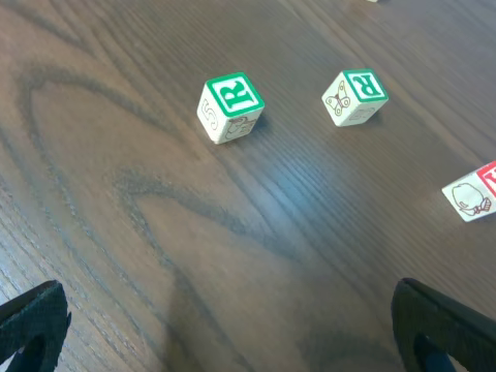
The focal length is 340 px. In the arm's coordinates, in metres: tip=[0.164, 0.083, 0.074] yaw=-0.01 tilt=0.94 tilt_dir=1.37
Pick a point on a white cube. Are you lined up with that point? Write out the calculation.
White cube: pixel (486, 191)
Where the gripper would land if it went straight down: (181, 331)
Gap right in the image: about 0.202 m
Gap up in the image: about 0.091 m
Image right, in the arm's axes = (cos(yaw), sin(yaw)) = (cos(-0.01), sin(-0.01)) = (1.000, -0.010)
Image up, in the arm's axes = (-sin(yaw), cos(yaw)) = (0.010, 1.000)
Move = gap right * image right + gap up * image up = 0.202 * (1.000, -0.010) + 0.091 * (0.010, 1.000) = (0.203, 0.089) m
Goal = tip + move = (0.164, 0.083) + (0.203, 0.089) = (0.367, 0.172) m
Distance to move = sqrt(0.203^2 + 0.089^2) = 0.222 m
Lined up (within 0.02 m)? 0.222 >= 0.02, so no
